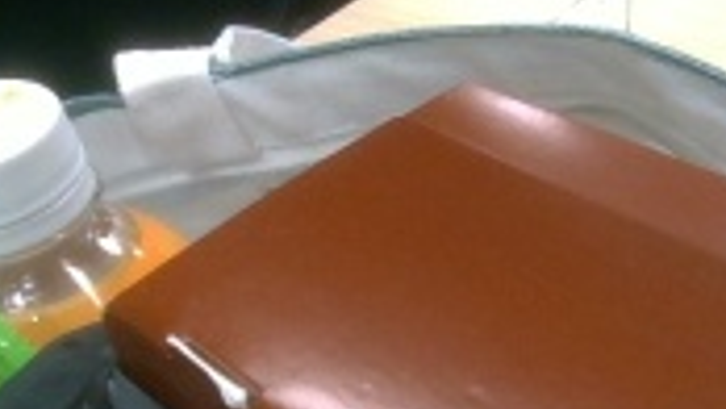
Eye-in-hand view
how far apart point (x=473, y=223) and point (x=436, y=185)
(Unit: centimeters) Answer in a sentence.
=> Going straight from point (x=473, y=223) to point (x=436, y=185) covers 0.7 cm.
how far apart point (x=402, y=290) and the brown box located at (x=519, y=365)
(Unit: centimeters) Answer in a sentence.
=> Going straight from point (x=402, y=290) to the brown box located at (x=519, y=365) covers 1.2 cm.
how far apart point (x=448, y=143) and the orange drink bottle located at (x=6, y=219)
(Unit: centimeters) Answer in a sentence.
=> Going straight from point (x=448, y=143) to the orange drink bottle located at (x=6, y=219) covers 8.9 cm.
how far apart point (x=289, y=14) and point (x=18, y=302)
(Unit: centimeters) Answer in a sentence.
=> Going straight from point (x=289, y=14) to point (x=18, y=302) covers 146.1 cm.
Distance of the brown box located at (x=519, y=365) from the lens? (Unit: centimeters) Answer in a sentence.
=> The brown box located at (x=519, y=365) appears at a camera distance of 6.7 cm.
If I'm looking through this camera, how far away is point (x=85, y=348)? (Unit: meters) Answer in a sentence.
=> Looking through the camera, point (x=85, y=348) is about 0.087 m away.
